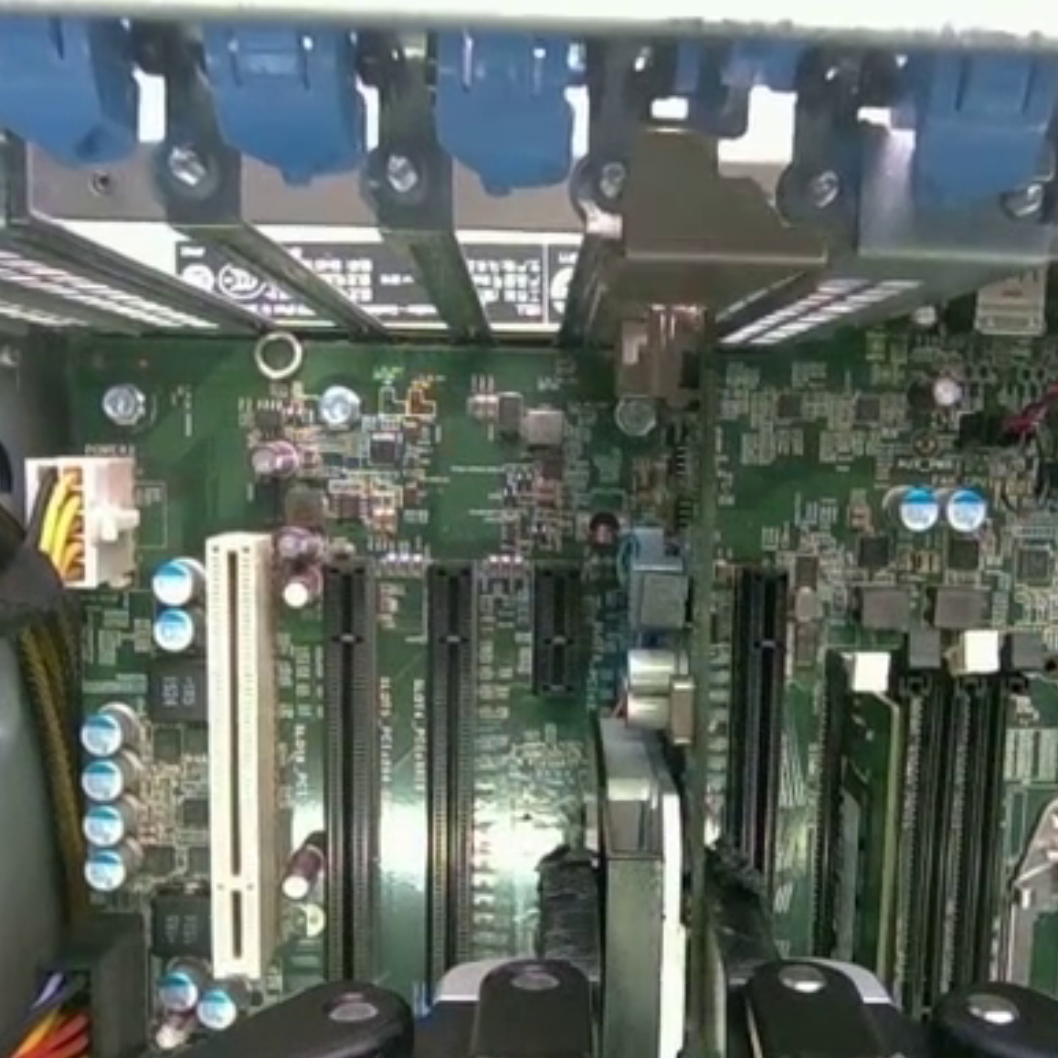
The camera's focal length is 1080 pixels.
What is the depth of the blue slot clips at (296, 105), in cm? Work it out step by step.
True span ≈ 1.2 cm
Opposite edges: (215, 105), (363, 105)
Span in the image = 363 − 215 = 148 px
Distance = focal length × true span / span in the image = 1080 × 1.2 / 148 = 8.8 cm
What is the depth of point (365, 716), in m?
0.217
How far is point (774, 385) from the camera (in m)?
0.216
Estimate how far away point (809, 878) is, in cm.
22.5
